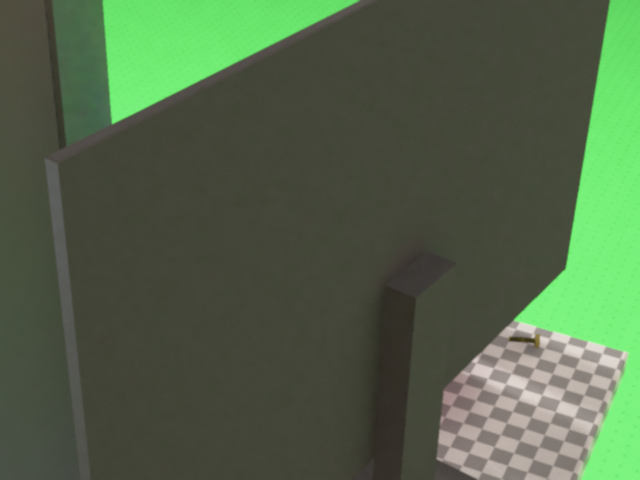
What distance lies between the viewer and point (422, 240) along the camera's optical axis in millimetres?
853

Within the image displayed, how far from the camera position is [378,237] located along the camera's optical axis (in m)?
0.794

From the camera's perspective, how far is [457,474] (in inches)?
41.52

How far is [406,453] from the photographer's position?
894mm

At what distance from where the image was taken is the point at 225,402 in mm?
704

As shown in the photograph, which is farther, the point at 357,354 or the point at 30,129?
the point at 357,354

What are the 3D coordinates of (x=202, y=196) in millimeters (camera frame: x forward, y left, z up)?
(614, 61, 22)

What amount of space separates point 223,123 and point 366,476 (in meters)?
0.524

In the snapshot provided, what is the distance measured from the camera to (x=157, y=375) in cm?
63.6

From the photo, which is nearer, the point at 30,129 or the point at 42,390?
the point at 30,129

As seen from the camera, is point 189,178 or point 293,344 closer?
point 189,178

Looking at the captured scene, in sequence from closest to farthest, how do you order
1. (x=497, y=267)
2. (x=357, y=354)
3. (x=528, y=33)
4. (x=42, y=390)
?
(x=42, y=390) → (x=357, y=354) → (x=528, y=33) → (x=497, y=267)

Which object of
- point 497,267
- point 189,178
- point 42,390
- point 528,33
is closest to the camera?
point 189,178

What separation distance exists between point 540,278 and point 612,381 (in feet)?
0.551

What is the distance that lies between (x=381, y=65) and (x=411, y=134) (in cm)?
7.6

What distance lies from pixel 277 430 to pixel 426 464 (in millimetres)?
207

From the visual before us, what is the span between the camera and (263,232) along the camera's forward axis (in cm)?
67.4

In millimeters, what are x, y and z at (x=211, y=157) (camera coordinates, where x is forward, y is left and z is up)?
(609, 55, 42)

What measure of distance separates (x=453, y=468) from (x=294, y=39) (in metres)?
0.541

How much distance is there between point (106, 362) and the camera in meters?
0.595

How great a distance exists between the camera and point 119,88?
334.7 centimetres

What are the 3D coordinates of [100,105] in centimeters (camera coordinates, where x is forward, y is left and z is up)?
(86.5, 15.9, 9.8)

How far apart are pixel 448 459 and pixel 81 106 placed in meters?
0.528
